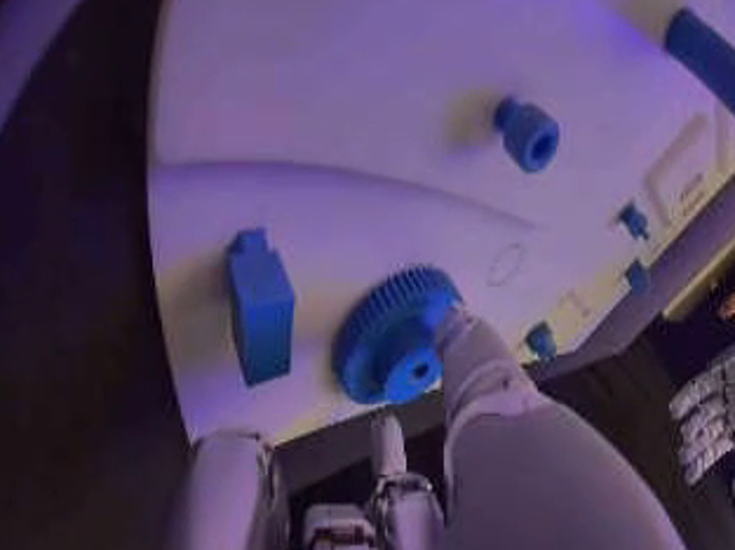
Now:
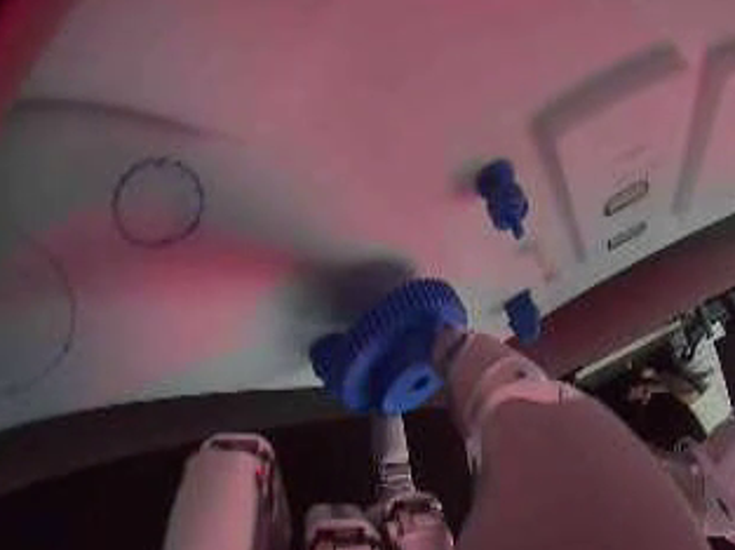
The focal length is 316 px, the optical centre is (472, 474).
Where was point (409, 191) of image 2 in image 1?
[592, 232]
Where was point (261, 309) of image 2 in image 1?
[515, 312]
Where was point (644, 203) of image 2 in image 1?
[700, 183]
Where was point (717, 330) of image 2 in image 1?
out of view
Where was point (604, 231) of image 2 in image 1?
[680, 208]
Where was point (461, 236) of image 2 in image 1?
[608, 244]
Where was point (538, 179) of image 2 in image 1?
[645, 201]
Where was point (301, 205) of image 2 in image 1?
[552, 253]
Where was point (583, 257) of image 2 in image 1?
[669, 225]
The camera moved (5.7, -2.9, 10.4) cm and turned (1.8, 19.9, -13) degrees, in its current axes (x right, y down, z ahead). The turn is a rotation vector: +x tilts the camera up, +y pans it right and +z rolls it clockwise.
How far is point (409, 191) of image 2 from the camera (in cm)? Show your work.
Match in image 1: (592, 232)
Lens distortion: too large to triangulate
Depth ≈ 8.5 cm
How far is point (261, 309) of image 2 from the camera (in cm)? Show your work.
Match in image 1: (515, 312)
Lens distortion: too large to triangulate
Depth ≈ 9.8 cm
